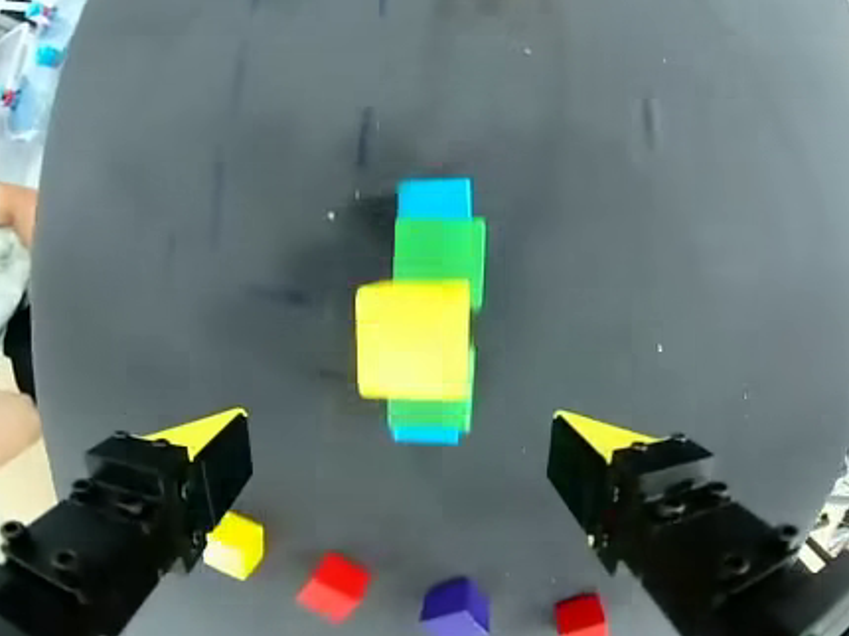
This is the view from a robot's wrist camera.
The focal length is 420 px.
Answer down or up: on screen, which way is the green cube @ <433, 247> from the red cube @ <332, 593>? up
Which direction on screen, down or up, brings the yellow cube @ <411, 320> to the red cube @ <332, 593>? down
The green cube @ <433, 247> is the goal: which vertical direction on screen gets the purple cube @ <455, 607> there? up
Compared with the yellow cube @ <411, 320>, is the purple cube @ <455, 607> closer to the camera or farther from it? farther
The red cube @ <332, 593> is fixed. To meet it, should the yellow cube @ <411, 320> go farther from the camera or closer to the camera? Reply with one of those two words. farther
